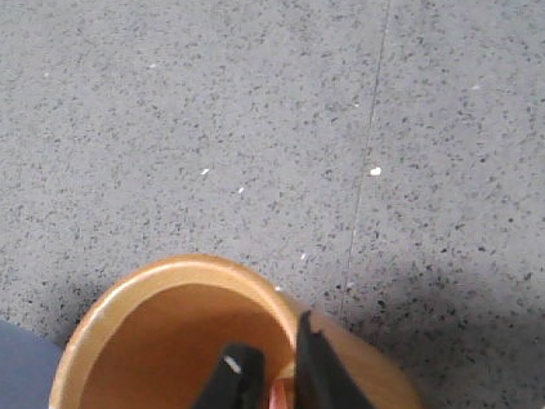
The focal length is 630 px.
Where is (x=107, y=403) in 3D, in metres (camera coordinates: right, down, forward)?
(-0.050, 0.061, 0.193)

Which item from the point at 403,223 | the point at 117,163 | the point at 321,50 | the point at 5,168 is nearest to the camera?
the point at 403,223

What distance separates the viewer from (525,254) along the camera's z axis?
27.2cm

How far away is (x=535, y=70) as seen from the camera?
0.302m

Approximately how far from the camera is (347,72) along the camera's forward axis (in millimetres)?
348

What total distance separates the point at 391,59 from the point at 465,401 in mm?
177

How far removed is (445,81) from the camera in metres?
0.321

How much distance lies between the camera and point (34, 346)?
310mm

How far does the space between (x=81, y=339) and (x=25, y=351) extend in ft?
0.427

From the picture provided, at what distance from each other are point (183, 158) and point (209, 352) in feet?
0.562

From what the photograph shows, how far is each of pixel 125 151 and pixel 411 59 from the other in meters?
0.182

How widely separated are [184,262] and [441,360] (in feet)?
0.455

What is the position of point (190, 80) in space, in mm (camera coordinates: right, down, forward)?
(-52, -78, 399)

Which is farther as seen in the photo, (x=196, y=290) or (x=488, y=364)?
(x=488, y=364)

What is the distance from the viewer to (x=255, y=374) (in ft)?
0.330

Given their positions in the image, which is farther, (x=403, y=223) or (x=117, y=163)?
(x=117, y=163)

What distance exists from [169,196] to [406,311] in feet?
0.515

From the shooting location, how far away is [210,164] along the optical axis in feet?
1.200

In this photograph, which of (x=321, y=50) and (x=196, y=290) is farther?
(x=321, y=50)

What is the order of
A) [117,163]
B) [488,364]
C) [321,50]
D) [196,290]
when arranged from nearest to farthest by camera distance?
1. [196,290]
2. [488,364]
3. [321,50]
4. [117,163]

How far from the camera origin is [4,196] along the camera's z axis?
43.3 cm

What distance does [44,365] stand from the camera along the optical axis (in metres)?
0.309

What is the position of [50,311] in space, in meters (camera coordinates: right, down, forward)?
(-0.132, 0.064, 0.376)
